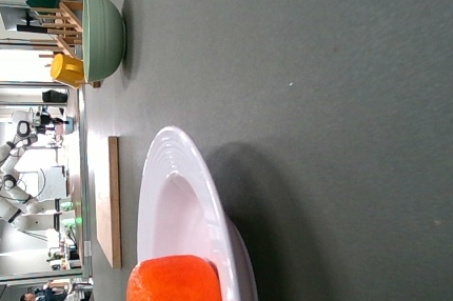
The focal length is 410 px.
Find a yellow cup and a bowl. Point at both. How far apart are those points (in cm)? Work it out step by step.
Yellow cup: at (66, 69), depth ≈ 97.8 cm
Bowl: at (104, 35), depth ≈ 57.2 cm
Difference in the image plane ≈ 16.8 cm
Depth difference = 97.8 - 57.2 = 40.6 cm
Straight-line distance = √(difference in the image plane² + depth difference²) = √(16.8² + 40.6²) = 43.9 cm
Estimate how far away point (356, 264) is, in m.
0.146
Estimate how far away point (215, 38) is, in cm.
26.8
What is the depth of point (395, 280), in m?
0.129
